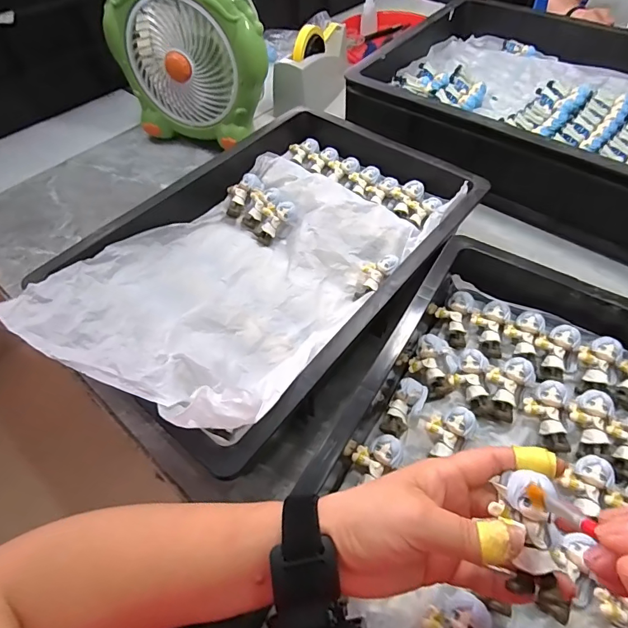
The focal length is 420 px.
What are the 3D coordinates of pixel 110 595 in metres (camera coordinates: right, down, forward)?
(-0.115, 0.158, 0.250)

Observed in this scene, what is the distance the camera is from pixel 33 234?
0.655 m

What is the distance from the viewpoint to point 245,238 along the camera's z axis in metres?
0.535

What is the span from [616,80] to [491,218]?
1.215 ft

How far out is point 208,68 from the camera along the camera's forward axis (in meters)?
0.616

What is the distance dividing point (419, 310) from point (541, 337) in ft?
0.448

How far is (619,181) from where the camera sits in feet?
1.561

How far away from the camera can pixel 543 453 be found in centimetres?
25.9

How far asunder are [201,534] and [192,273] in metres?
0.306

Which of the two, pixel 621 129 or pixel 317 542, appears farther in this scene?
pixel 621 129

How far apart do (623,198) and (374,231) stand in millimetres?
295

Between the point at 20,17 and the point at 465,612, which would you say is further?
the point at 20,17

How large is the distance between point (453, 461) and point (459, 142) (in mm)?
475

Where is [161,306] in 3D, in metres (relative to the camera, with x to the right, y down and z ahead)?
(-0.160, -0.010, 0.444)

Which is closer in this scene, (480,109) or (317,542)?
(317,542)

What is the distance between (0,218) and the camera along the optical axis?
27.75 inches

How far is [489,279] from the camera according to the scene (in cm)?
45.0

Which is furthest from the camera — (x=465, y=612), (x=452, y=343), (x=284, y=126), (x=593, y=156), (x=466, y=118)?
(x=284, y=126)

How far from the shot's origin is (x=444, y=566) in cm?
25.8

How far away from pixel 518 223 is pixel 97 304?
21.58 inches

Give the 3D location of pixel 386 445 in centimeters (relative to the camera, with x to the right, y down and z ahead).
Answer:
(6.0, 10.8, 35.8)

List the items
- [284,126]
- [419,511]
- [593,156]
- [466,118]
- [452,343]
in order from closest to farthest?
[419,511] → [452,343] → [593,156] → [466,118] → [284,126]

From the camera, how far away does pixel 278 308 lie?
0.461 m
